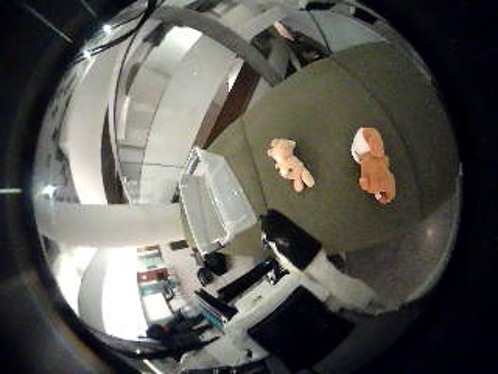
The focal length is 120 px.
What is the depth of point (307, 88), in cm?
35.3
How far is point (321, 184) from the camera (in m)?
0.338
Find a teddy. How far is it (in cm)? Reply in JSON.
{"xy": [291, 167], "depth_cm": 33.2}
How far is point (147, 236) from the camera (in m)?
1.008
